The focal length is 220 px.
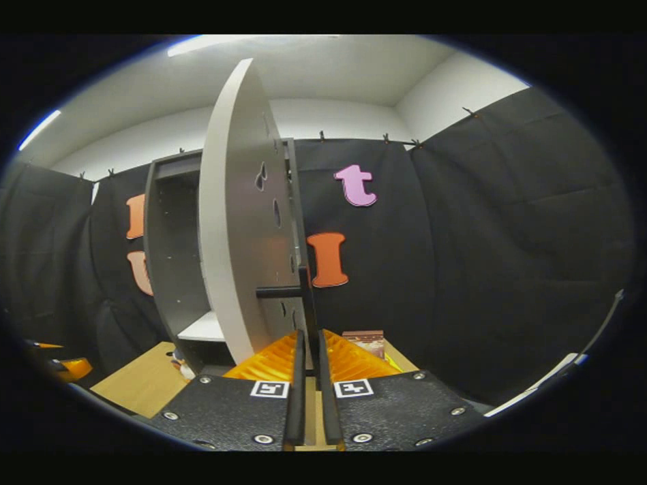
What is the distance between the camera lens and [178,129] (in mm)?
1276

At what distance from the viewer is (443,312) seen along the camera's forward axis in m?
0.913

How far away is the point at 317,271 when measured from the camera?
0.927 m

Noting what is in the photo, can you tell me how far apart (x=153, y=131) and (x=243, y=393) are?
2.188 meters

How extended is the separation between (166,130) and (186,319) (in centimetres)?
178.2

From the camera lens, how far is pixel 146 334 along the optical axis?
0.723 metres

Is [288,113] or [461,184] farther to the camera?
[288,113]

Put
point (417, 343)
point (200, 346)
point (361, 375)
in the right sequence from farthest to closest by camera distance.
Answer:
point (417, 343) → point (200, 346) → point (361, 375)

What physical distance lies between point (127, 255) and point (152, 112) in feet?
5.270

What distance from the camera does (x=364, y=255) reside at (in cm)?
93.8

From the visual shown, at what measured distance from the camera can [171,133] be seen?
125.9 centimetres

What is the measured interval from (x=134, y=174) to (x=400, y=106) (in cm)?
230.8

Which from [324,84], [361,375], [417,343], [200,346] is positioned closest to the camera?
[361,375]

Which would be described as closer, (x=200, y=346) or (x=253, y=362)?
(x=253, y=362)

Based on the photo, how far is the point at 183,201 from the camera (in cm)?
59.2

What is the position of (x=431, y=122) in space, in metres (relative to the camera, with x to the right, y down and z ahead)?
(0.943, -1.159, 1.428)

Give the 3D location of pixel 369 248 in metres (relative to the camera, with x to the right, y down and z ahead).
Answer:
(0.205, 0.032, 0.940)

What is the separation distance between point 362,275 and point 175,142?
5.749 feet

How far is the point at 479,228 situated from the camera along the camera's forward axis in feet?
2.465

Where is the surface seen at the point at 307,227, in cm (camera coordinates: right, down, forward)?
(-6.8, -7.3, 94.3)

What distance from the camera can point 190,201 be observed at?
64.4 cm

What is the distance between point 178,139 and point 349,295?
179.0 centimetres

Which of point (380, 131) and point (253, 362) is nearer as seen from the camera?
point (253, 362)
